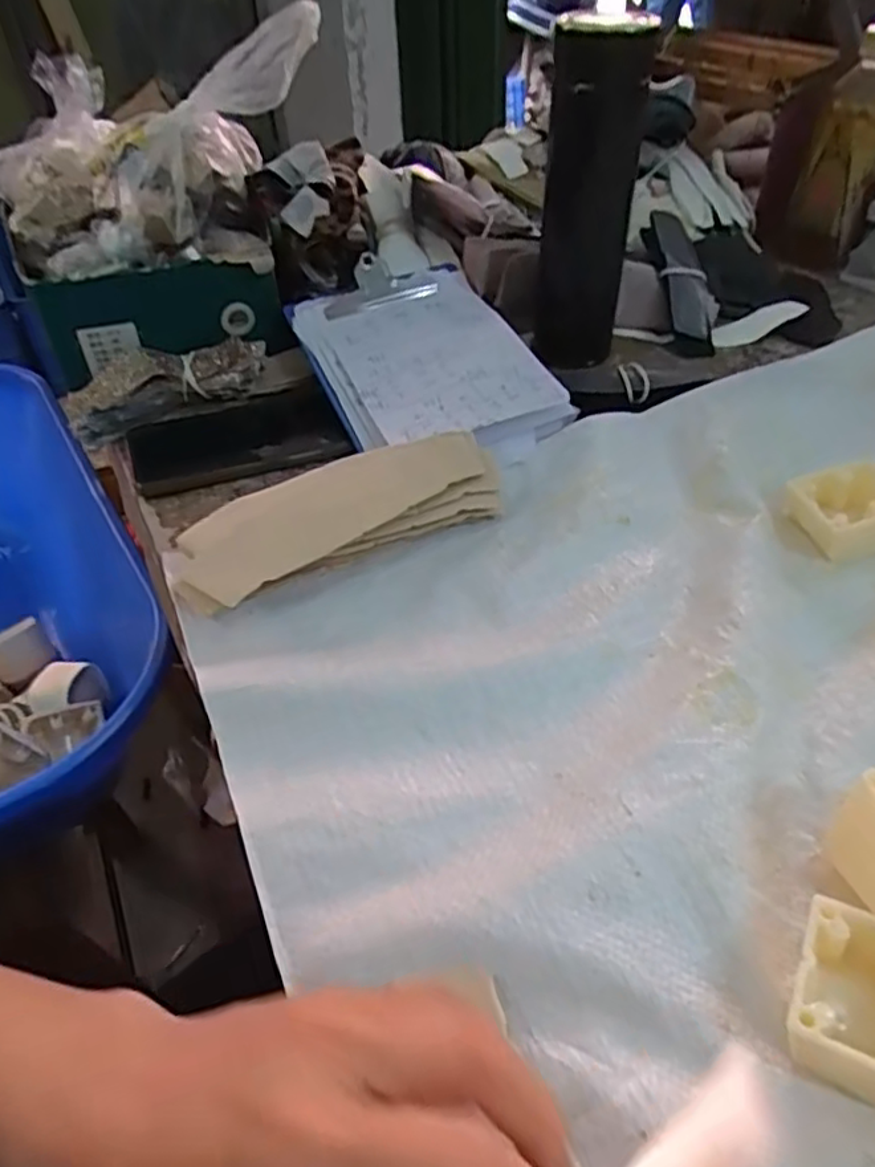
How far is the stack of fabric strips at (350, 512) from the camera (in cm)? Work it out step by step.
Opposite edges: (166, 576), (492, 460)
True size: about 20.2 cm
Size in pixels = sqrt((492 - 166)^2 + (576 - 460)^2) = 346 px
Focal length: about 740 px
Depth = focal length * true size / size in pixels = 740 * 20.2 / 346 = 43.2 cm
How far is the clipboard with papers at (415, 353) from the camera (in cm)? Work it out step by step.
Opposite edges: (294, 307), (575, 417)
True size: about 21.9 cm
Size in pixels = sqrt((575 - 294)^2 + (417 - 307)^2) = 302 px
Depth = focal length * true size / size in pixels = 740 * 21.9 / 302 = 53.7 cm
